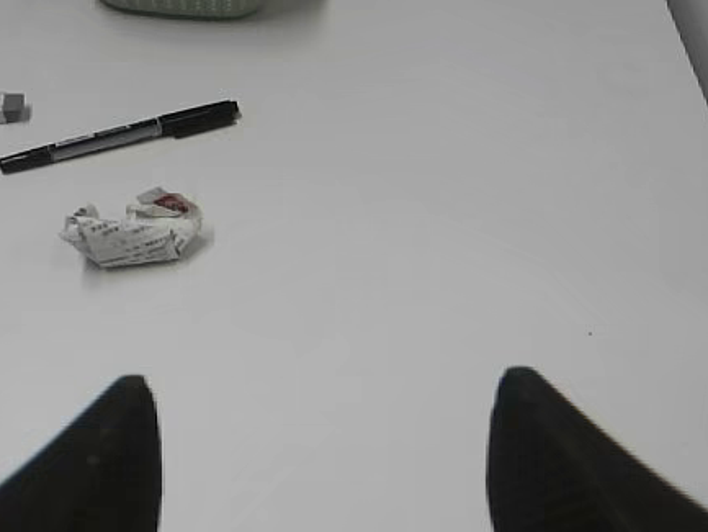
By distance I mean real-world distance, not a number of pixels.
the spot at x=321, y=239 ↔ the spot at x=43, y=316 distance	15 centimetres
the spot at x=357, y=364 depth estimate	39 centimetres
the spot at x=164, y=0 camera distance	52 centimetres
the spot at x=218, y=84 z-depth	50 centimetres
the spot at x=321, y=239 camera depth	43 centimetres
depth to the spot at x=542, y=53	55 centimetres
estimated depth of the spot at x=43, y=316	39 centimetres
